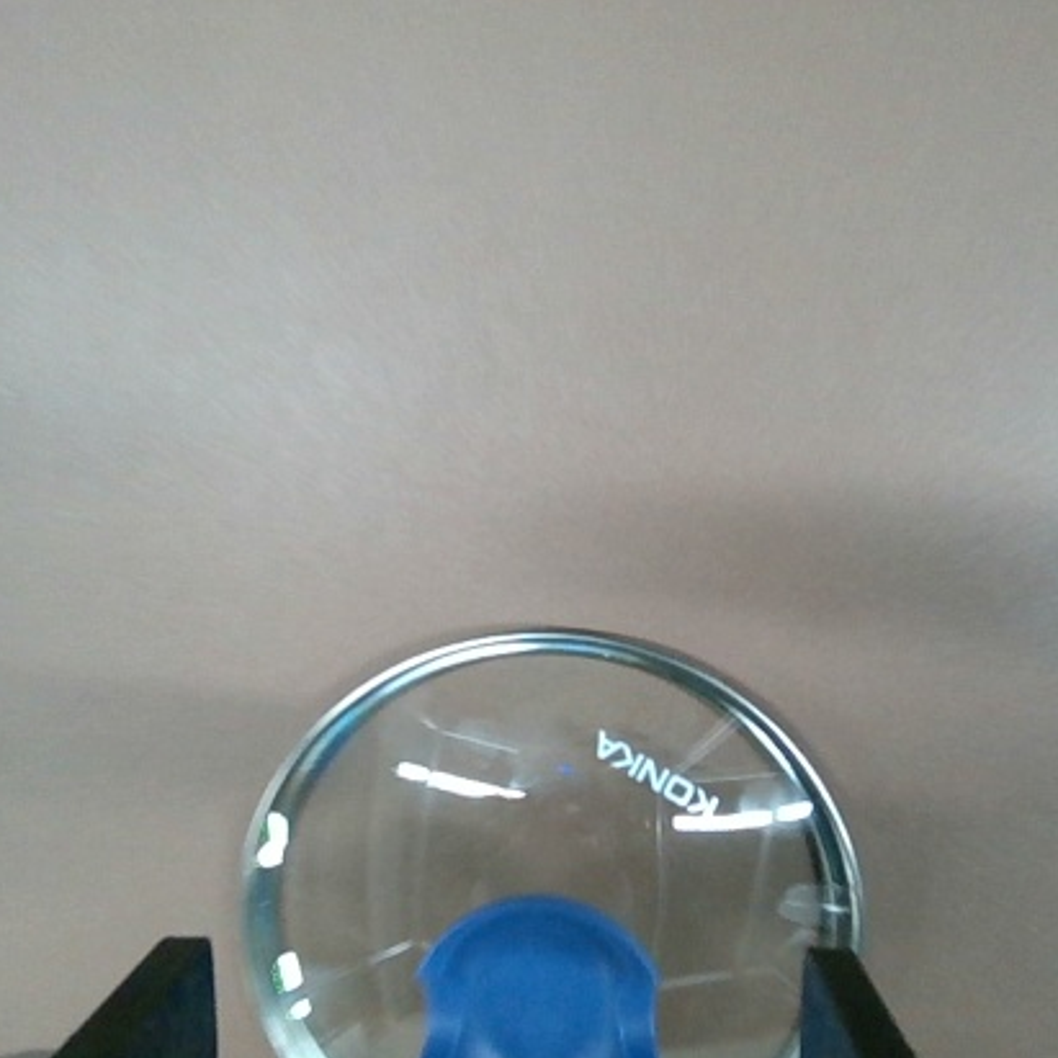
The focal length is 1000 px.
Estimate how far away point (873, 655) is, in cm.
26.9
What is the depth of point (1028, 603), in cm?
26.5
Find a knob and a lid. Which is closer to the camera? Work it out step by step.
Knob: pixel (531, 1015), depth ≈ 23.0 cm
Lid: pixel (590, 770), depth ≈ 27.5 cm
Comparison: 23.0 < 27.5
Answer: knob
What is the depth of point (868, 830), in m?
0.277
